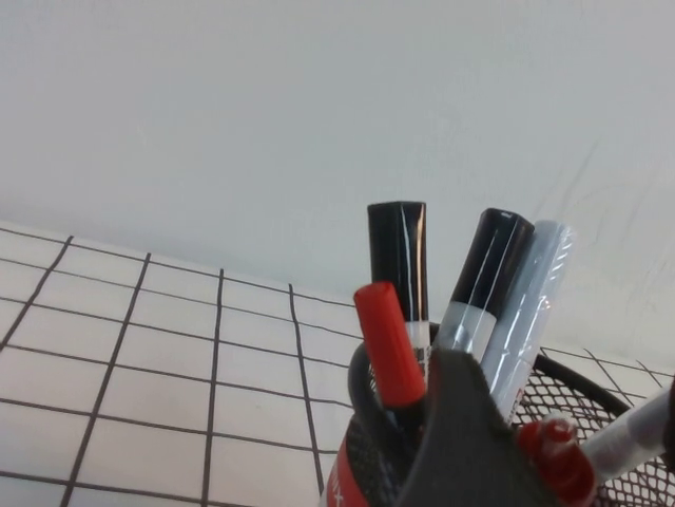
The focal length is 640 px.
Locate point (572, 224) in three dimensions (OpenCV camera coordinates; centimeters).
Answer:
(17.5, -2.8, 46.8)

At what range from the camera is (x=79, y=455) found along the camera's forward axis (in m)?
0.252

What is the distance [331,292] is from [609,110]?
227 millimetres

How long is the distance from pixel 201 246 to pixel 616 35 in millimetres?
306

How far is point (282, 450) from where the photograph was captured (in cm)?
29.1

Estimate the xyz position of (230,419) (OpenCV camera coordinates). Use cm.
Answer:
(-4.7, 7.4, 30.0)

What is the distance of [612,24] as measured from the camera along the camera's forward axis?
415 millimetres

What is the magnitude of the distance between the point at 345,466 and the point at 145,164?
0.297 metres

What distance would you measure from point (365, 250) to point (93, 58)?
0.212 m

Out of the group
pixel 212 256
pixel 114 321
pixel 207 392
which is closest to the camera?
pixel 207 392

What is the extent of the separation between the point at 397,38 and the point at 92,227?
231 millimetres

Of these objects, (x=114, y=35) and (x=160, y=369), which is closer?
(x=160, y=369)

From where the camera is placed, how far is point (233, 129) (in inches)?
16.06

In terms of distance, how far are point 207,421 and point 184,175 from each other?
0.596ft

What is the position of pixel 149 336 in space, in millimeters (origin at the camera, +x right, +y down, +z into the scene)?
(-99, 40, 348)

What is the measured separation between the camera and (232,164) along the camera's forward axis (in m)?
0.417

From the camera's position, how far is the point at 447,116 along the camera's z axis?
0.423 metres

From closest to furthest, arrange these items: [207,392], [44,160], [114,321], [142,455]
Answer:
[142,455] < [207,392] < [114,321] < [44,160]

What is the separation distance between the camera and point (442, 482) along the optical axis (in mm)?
66

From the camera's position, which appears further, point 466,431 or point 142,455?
point 142,455

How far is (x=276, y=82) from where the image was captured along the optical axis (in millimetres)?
400

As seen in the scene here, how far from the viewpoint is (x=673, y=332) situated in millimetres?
514

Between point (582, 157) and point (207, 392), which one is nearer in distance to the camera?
point (207, 392)
